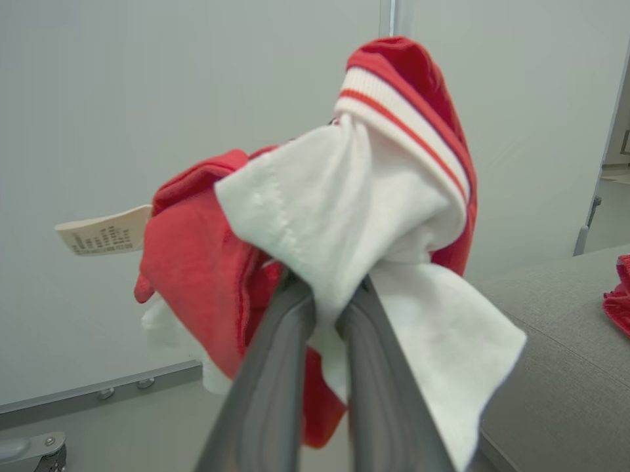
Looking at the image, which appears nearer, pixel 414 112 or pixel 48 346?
pixel 414 112

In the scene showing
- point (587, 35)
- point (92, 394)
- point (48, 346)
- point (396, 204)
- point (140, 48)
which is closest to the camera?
point (396, 204)

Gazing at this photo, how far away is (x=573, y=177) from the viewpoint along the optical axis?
1152 millimetres

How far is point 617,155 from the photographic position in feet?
12.42

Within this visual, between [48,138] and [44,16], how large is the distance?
0.617 ft

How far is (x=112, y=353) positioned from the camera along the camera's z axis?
2.244 ft

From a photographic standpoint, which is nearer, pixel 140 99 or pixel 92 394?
pixel 140 99

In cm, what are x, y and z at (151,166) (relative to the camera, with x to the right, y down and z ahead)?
(-30.8, -13.2, 60.0)

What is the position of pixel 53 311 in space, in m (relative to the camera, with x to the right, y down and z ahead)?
(-0.504, 0.147, 0.610)

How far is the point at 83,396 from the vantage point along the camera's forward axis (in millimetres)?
750

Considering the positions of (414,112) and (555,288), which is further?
(555,288)

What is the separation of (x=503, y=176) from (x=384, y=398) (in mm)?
1128

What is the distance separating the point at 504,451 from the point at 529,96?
0.95m

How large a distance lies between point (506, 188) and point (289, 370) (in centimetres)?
115.6

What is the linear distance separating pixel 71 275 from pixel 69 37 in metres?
0.42

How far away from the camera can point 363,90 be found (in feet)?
0.27

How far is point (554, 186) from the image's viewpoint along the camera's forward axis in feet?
3.69

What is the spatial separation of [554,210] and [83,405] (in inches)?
61.54

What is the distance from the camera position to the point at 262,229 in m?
0.07

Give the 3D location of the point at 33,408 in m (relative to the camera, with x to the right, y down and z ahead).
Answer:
(-0.607, 0.373, 0.673)

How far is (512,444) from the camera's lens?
49.0 cm

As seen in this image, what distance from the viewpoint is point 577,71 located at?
990 millimetres

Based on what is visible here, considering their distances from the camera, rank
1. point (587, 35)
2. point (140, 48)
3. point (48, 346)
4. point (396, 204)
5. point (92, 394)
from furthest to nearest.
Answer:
point (587, 35) → point (92, 394) → point (48, 346) → point (140, 48) → point (396, 204)
